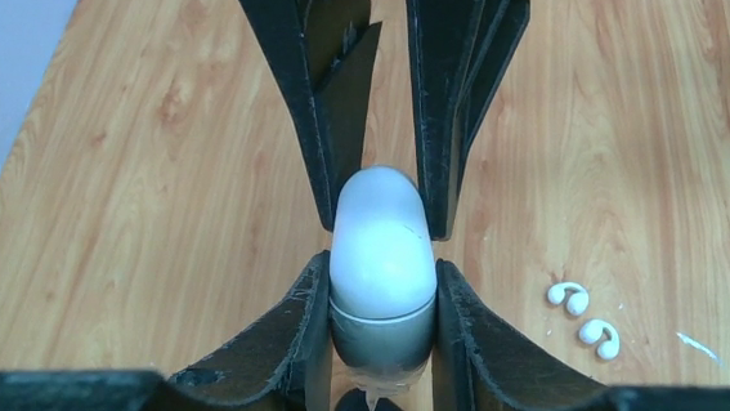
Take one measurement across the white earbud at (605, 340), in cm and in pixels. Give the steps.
Real size ≈ 2.9 cm
Opposite edges: (586, 324), (619, 352)
Size in the image = sqrt((619 - 586)^2 + (352 - 324)^2) = 43 px
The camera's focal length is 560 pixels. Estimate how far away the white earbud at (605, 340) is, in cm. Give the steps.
Depth = focal length * real size / size in the image = 560 * 2.9 / 43 = 37.8 cm
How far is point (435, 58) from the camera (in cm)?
12.6
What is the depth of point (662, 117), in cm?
45.0
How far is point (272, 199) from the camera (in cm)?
46.4
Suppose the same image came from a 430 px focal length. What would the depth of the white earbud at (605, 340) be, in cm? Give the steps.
Depth = focal length * real size / size in the image = 430 * 2.9 / 43 = 29.0 cm
